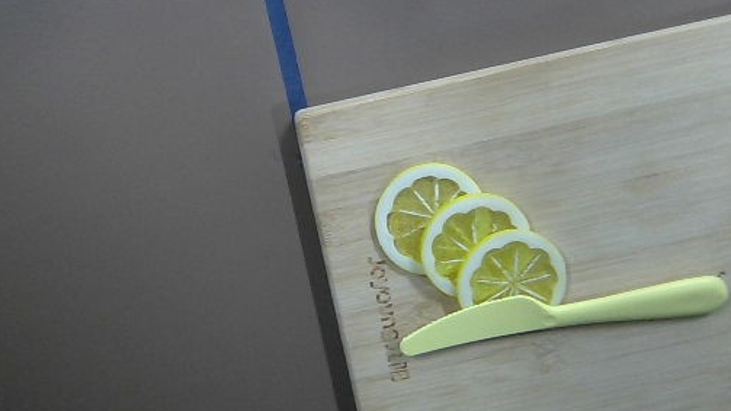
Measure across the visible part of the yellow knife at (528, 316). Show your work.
Physical span ≈ 17.2 cm
Opposite edges: (411, 333), (726, 289)
Span in the image = √((726 − 411)² + (333 − 289)²) = 318 px
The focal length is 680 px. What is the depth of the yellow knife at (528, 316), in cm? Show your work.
Distance = focal length × physical span / span in the image = 680 × 17.2 / 318 = 36.8 cm
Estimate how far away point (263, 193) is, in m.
0.373
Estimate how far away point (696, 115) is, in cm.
35.8
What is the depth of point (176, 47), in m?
0.367
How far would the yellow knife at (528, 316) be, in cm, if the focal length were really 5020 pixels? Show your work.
Distance = focal length × physical span / span in the image = 5020 × 17.2 / 318 = 271.5 cm
